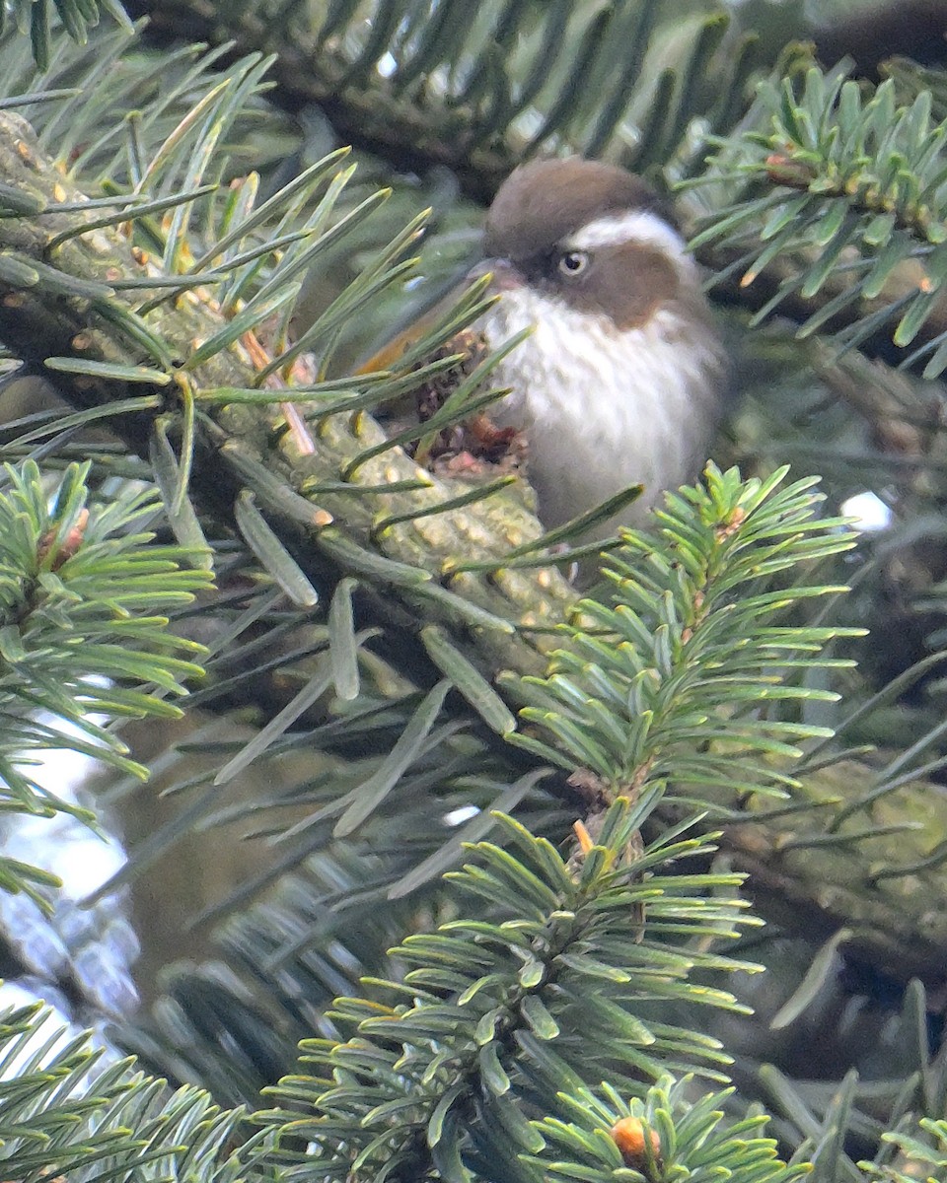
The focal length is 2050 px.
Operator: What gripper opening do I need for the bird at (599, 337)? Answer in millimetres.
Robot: 46mm
